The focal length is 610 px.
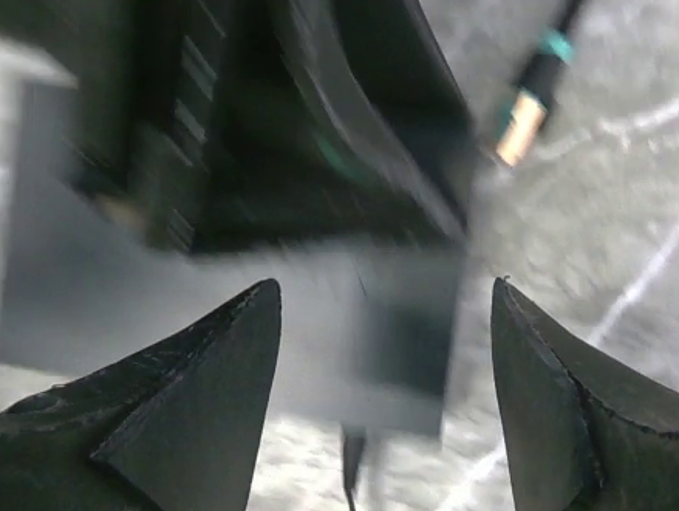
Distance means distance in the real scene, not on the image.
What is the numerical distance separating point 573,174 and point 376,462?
0.405 feet

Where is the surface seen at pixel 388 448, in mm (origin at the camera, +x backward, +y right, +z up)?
(-221, 18, -69)

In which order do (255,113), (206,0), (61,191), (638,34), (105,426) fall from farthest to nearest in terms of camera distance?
(61,191), (638,34), (255,113), (206,0), (105,426)

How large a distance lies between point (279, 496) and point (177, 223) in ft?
0.450

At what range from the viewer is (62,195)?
0.236 m

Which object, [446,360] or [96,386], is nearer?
[96,386]

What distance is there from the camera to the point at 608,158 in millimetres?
194

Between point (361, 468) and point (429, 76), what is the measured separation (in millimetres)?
140

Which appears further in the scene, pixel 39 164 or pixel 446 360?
pixel 39 164

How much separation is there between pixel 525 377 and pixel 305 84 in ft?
0.209

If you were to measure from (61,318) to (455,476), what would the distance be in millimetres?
152

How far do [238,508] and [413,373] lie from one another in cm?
9.7

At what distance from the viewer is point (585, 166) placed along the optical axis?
0.642 feet

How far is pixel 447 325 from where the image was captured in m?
0.205

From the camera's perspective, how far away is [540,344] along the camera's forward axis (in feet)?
0.332

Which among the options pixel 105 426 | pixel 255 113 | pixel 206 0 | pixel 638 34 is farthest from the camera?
pixel 638 34

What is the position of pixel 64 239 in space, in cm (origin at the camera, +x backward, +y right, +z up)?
(-23.2, -9.9, 0.6)

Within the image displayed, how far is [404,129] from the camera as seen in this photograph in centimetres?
18.7

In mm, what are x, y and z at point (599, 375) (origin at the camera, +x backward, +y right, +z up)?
(-87, 38, -18)

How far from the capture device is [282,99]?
0.117 m

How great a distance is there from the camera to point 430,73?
17.4 cm

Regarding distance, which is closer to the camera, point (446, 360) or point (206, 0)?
point (206, 0)

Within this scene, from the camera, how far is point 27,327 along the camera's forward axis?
0.772ft
